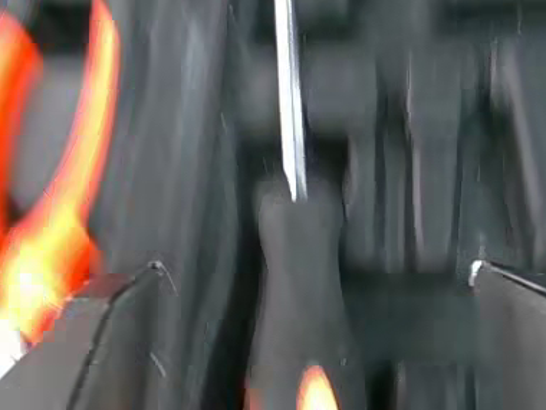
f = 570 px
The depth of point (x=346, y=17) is 14.7 cm.
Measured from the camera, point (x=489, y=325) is 10.4 cm away.
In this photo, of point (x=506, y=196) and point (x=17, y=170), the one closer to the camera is point (x=506, y=196).
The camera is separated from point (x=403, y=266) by 11.9 cm.
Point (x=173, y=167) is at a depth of 12.8 cm.
